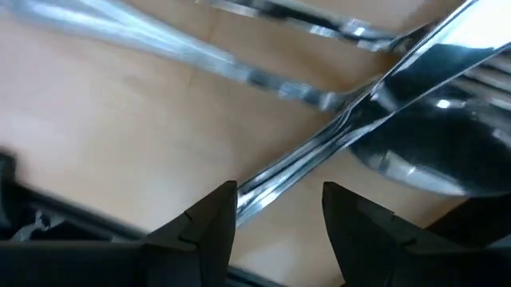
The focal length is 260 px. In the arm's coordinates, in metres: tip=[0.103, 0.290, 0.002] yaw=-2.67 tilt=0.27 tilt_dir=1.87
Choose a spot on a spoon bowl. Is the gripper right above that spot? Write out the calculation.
Spoon bowl: pixel (432, 151)
Spot straight below the gripper: (281, 185)
Offset right in the picture ≈ 0.057 m
Offset up in the picture ≈ 0.018 m
Picture right, in the arm's axes = (cos(yaw), sin(yaw)) = (cos(-2.67), sin(-2.67)) = (-0.891, -0.454)
Picture up, in the arm's axes = (-sin(yaw), cos(yaw)) = (0.454, -0.891)
Move = offset right × picture right + offset up × picture up = 0.057 × (-0.891, -0.454) + 0.018 × (0.454, -0.891) = (-0.043, -0.042) m
Target = tip + move = (0.103, 0.290) + (-0.043, -0.042) = (0.060, 0.248) m
Length of the move = √((-0.043)² + (-0.042)²) = 0.060 m
Lined up (within 0.02 m)? 0.060 ≥ 0.02, so no
